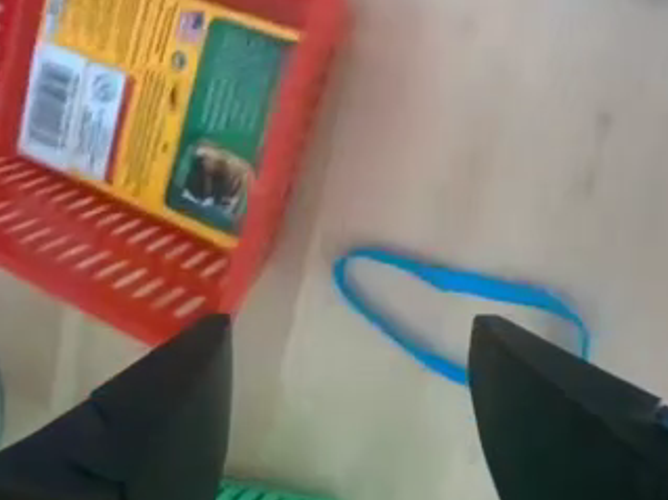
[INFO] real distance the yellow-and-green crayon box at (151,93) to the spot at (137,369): 0.15m
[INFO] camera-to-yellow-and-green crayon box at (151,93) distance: 0.21m
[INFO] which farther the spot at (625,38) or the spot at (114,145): the spot at (114,145)
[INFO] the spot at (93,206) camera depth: 0.23m
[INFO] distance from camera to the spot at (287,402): 0.24m
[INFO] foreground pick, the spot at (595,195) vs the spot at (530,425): the spot at (530,425)
